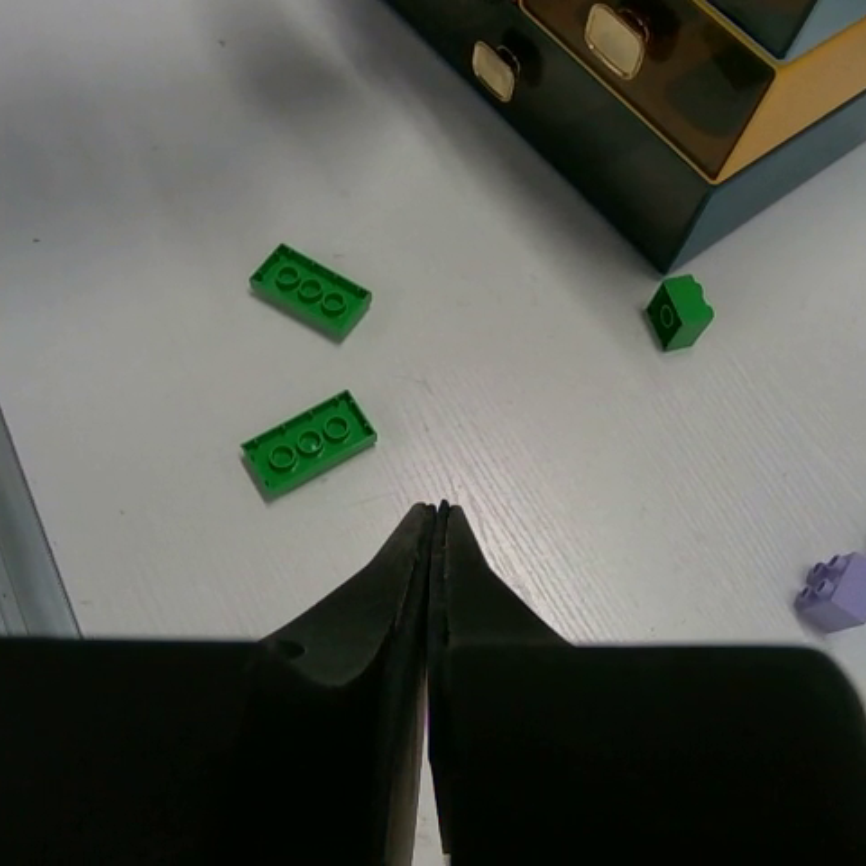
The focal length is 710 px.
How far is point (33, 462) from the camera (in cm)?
36.2
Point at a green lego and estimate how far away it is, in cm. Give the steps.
Position in the image: (332, 432)
Edges: (255, 473), (363, 416)
Size in pixels = sqrt((363 - 255)^2 + (473 - 416)^2) = 122 px
True size: about 6.4 cm
Distance = focal length * true size / size in pixels = 710 * 6.4 / 122 = 37.2 cm
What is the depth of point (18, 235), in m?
0.41
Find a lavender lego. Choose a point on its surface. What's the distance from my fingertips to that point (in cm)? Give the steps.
Where the fingertips would meet: pixel (437, 522), depth: about 14.9 cm
Lavender lego: pixel (841, 587), depth: about 34.6 cm
Forward = object depth - fingertip depth = 34.6 - 14.9 = 19.7 cm
Right of the fingertips: about 19.1 cm
Down from the fingertips: about 5.4 cm
Straight-line distance = sqrt(forward^2 + right^2 + down^2) = sqrt(19.7^2 + 19.1^2 + 5.4^2) = 28.0 cm
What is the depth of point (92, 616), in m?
0.34
